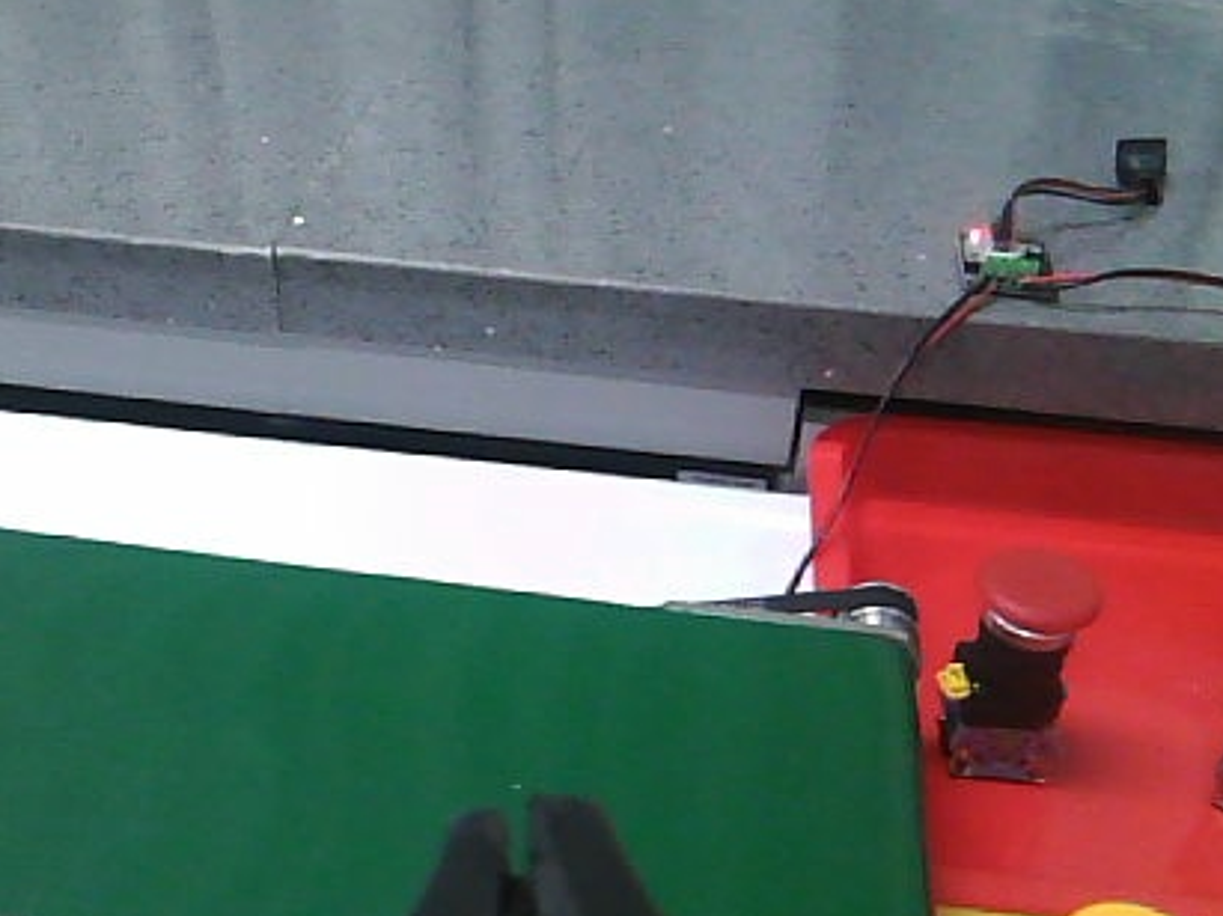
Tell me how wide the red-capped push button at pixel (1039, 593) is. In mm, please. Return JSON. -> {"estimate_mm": 35}
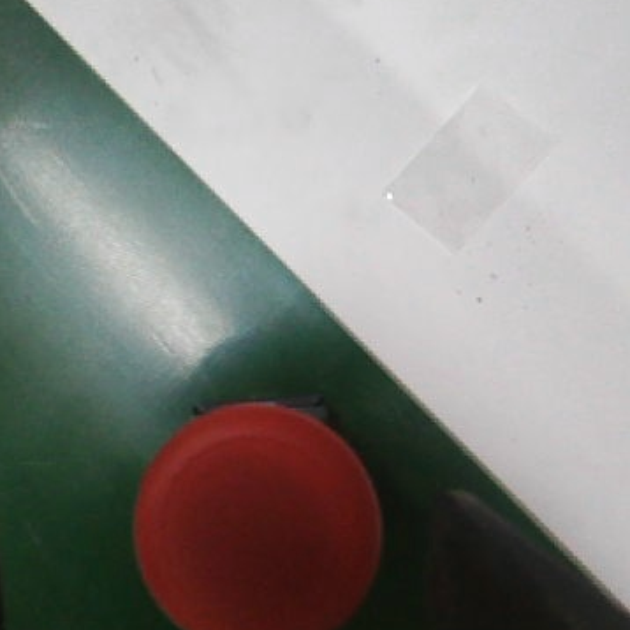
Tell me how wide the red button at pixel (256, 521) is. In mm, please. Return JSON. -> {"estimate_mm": 38}
